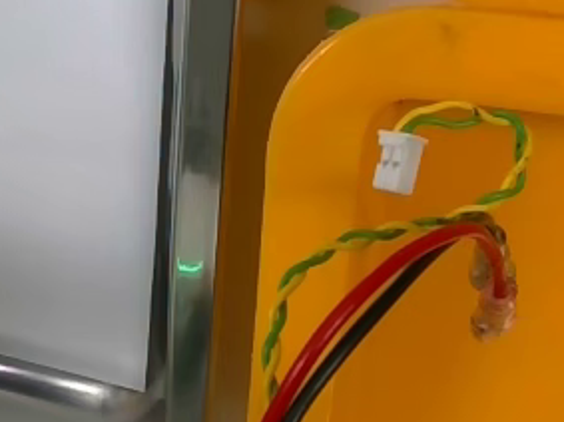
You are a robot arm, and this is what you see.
Prompt: To blur out the white plug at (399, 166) for privacy, which half of the image can stay sharp, left or right?
[A] right [B] left
Response: B

Prompt: A card covers exactly one half of the image, left or right. Which half must it be if the white plug is showing?
[A] left [B] right
Response: A

